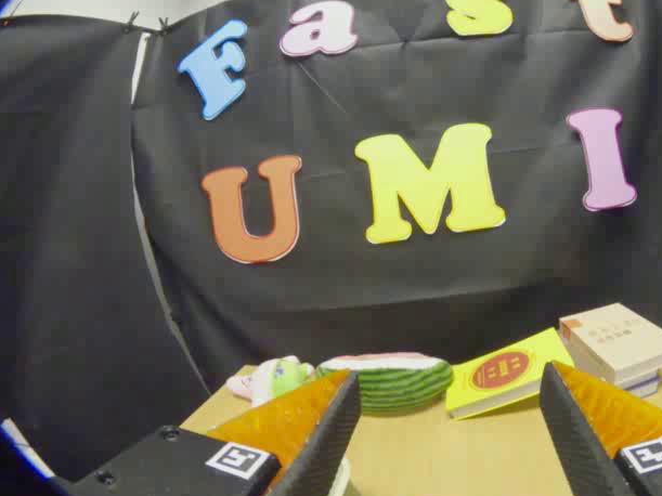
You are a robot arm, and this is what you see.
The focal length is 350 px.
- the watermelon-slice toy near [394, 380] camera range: 24 inches
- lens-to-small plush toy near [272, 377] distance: 28 inches
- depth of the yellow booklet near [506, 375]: 23 inches
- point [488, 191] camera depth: 30 inches
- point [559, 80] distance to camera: 26 inches
